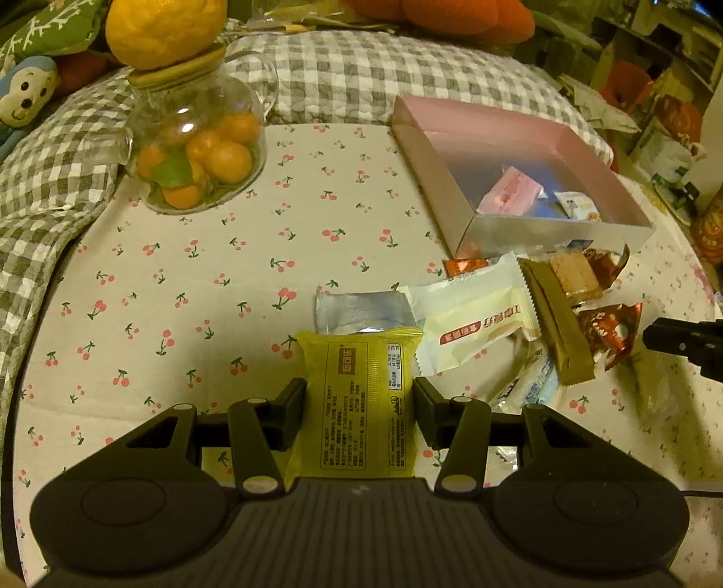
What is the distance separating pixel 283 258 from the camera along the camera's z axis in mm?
235

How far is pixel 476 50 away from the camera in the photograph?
1.275 feet

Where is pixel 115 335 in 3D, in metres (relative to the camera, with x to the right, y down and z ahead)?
(-0.171, 0.020, 0.190)

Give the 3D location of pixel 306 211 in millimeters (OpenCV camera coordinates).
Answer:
(-43, -78, 262)

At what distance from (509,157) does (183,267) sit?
35.8 cm

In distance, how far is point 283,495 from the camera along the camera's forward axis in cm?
5.7

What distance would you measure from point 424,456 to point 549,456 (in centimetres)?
11.9

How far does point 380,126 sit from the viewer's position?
0.340 m

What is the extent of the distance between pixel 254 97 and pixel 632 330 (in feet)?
1.166

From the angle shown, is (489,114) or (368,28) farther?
(368,28)

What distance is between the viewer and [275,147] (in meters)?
0.306

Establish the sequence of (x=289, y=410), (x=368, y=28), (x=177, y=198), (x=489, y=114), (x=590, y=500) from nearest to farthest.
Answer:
1. (x=590, y=500)
2. (x=289, y=410)
3. (x=177, y=198)
4. (x=489, y=114)
5. (x=368, y=28)

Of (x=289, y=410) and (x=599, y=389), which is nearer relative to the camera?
(x=289, y=410)

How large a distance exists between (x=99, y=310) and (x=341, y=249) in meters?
0.194

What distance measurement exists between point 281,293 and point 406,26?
0.483m

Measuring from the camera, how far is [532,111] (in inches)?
13.62

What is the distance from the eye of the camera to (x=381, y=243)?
0.820ft

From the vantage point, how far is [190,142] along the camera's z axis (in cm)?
21.9

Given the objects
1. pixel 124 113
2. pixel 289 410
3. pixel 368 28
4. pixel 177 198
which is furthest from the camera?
pixel 368 28

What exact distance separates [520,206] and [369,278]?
143mm

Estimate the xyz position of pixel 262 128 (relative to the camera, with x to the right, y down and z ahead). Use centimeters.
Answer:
(-9.0, -16.7, 27.5)

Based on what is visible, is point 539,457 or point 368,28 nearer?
point 539,457

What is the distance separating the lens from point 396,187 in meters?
0.287
